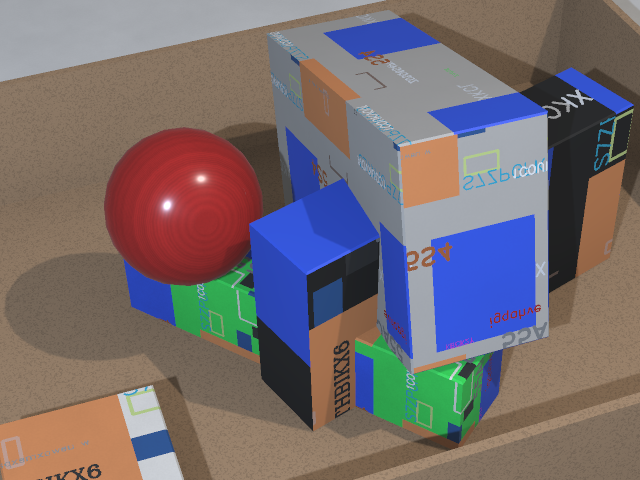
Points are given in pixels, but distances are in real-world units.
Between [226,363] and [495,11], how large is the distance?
26.2 cm

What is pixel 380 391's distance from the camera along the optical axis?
0.554 meters

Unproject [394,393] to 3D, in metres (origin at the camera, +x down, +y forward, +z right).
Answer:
(0.065, 0.550, 0.032)

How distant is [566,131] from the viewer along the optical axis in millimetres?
566

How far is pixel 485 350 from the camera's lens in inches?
20.69

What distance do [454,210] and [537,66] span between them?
0.286 m

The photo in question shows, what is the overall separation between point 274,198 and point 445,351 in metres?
0.192

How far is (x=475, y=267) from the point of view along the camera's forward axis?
19.97 inches

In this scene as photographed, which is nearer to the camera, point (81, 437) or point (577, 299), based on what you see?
point (81, 437)

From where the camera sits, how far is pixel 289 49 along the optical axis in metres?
0.582

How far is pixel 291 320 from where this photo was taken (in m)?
0.530

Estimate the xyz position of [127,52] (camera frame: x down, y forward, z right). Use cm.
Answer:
(-11.6, 80.2, -11.9)

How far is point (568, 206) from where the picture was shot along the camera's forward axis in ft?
1.941

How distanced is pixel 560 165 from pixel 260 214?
13.4 centimetres

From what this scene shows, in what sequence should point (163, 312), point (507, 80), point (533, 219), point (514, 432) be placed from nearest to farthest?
point (514, 432) → point (533, 219) → point (163, 312) → point (507, 80)

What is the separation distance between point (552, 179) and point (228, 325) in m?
0.159

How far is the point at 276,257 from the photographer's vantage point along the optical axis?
0.517 meters

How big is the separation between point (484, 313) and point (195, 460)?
139mm

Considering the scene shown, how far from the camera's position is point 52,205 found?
68.4 cm

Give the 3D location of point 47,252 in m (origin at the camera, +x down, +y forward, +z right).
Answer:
(0.006, 0.655, -0.138)

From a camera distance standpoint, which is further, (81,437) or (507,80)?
(507,80)

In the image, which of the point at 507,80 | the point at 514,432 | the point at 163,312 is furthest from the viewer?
the point at 507,80

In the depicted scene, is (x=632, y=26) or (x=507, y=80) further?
(x=507, y=80)
